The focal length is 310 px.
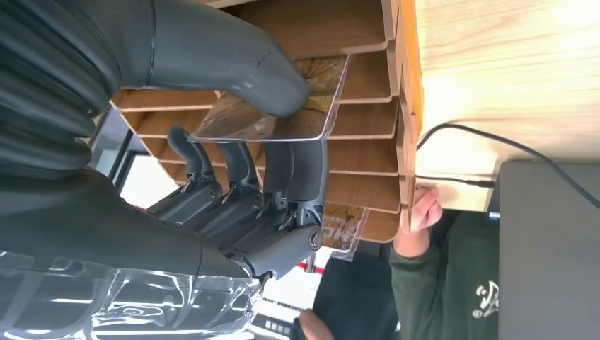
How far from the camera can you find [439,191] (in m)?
0.47
